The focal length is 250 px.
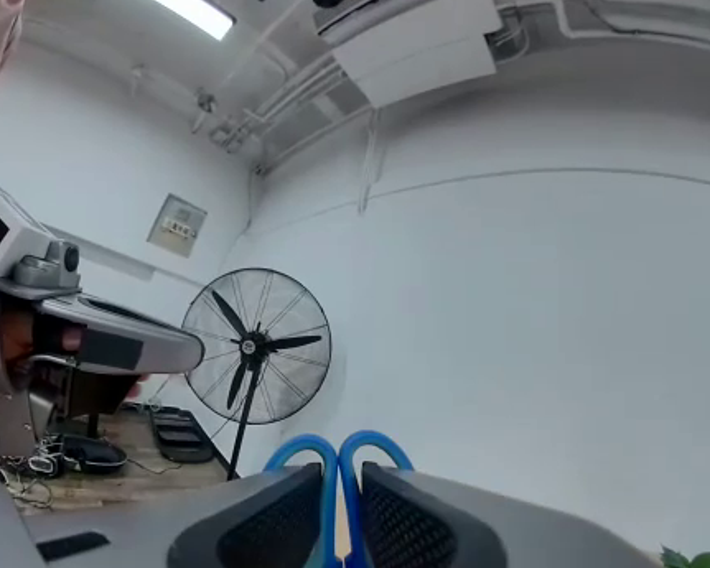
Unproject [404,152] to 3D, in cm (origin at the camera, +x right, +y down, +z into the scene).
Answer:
(31.1, -84.4, 154.9)

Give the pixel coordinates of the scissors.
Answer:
(341,507)

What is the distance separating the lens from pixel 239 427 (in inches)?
40.01

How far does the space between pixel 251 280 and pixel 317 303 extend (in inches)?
12.88

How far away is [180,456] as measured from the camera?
49.27 inches

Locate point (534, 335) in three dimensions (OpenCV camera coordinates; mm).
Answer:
(601, 145, 722)

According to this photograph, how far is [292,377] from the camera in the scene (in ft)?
3.452

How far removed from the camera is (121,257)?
5.678ft

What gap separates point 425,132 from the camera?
151.5 centimetres

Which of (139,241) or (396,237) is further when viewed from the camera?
(139,241)

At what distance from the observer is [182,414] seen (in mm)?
1932

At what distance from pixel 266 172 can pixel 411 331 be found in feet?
8.420

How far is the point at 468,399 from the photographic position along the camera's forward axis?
75.5cm

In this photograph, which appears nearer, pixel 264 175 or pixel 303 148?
pixel 303 148

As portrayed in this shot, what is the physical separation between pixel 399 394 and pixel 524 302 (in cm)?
58.1

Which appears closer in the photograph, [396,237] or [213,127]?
[396,237]

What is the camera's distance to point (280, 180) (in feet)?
8.362

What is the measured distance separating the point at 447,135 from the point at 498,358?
128.9cm
